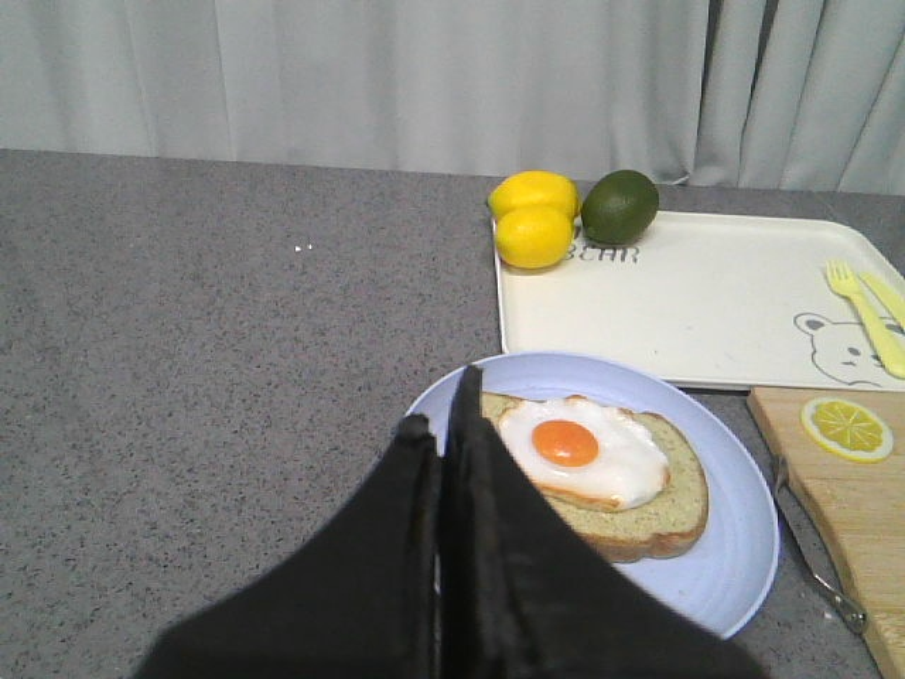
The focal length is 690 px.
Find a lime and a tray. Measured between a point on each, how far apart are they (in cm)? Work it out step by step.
Lime: at (620, 205), depth ≈ 64.7 cm
Tray: at (717, 303), depth ≈ 61.0 cm
Difference across the image ≈ 11.9 cm
Depth difference = 64.7 − 61.0 = 3.7 cm
Distance = √(difference across the image² + depth difference²) = √(11.9² + 3.7²) = 12.5 cm
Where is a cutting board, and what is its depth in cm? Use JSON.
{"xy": [853, 501], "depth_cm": 42.5}
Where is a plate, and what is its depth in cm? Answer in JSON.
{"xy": [717, 583], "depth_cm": 38.5}
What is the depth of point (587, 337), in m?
0.562
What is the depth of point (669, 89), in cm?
74.3
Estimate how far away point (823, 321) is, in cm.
59.7
